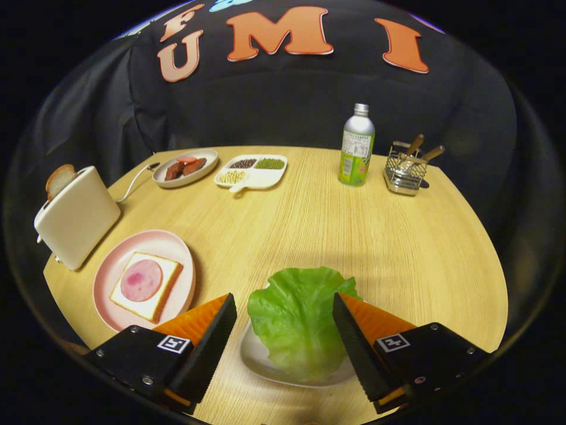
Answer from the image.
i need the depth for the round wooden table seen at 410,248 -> 26.3 cm
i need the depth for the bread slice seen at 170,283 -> 22.0 cm
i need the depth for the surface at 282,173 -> 42.8 cm
